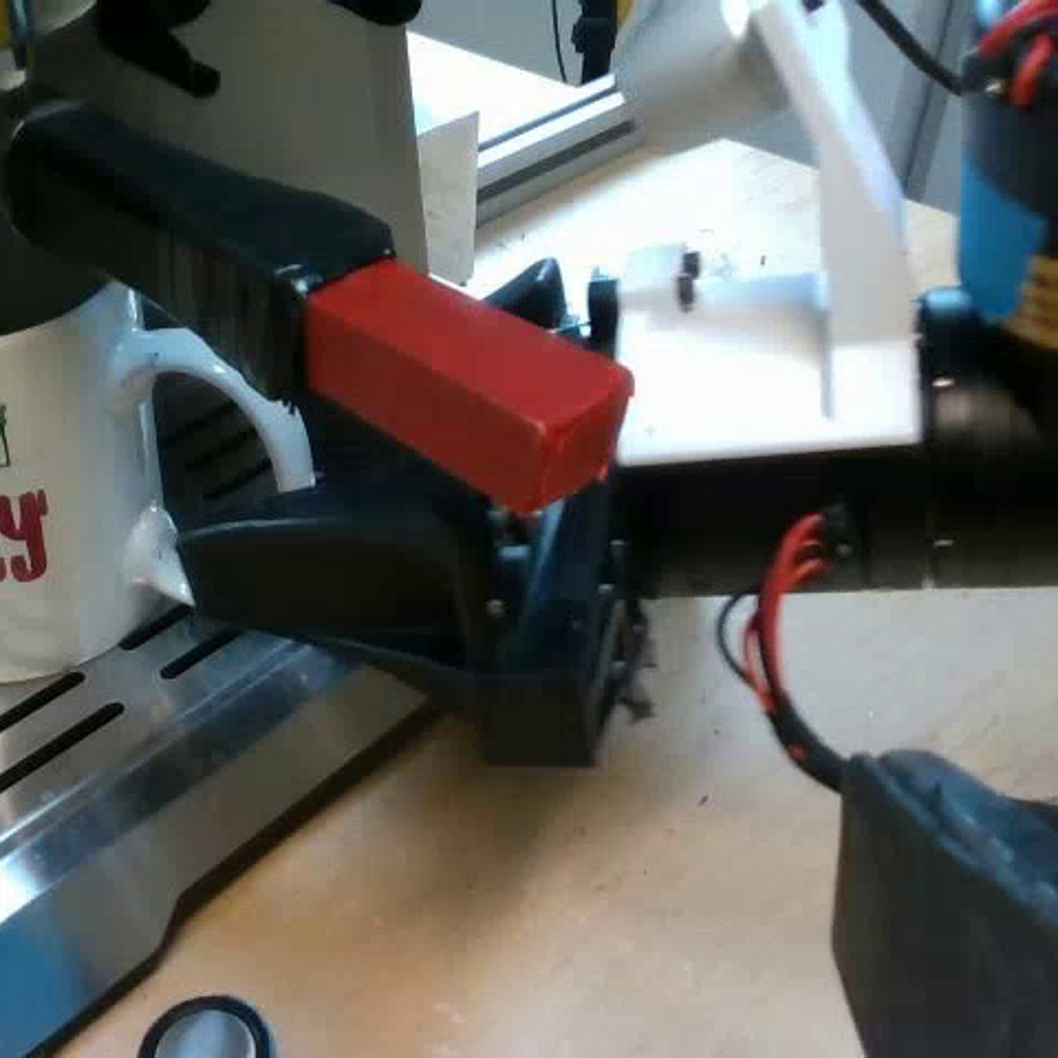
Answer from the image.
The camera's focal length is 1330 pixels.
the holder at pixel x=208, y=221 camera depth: 8 inches.
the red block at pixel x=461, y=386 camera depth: 7 inches.
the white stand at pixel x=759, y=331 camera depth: 9 inches.
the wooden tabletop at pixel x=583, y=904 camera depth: 14 inches.
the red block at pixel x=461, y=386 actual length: 2 inches.
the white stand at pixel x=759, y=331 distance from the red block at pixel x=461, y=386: 3 inches.
